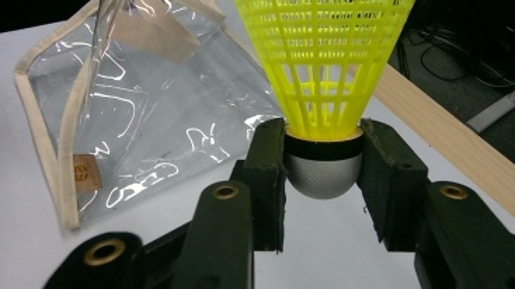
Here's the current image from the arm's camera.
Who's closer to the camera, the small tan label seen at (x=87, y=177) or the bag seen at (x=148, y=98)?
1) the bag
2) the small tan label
2
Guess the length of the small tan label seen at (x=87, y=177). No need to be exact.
3 centimetres.
